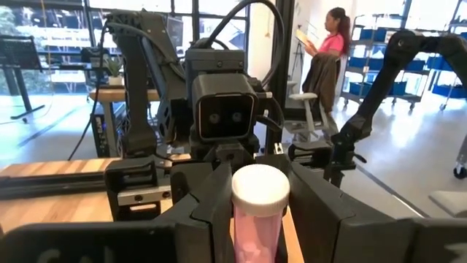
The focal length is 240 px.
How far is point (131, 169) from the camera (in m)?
0.169
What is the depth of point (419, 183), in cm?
234.9
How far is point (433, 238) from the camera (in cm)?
3.5
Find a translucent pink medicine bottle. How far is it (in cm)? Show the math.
Position in the image: (260, 182)
Edges: (234, 213), (282, 213)
Apparent size = 282 - 234 = 48 px
Physical size ≈ 2.0 cm
Depth = focal length × physical size / apparent size = 240 × 2.0 / 48 = 10.0 cm
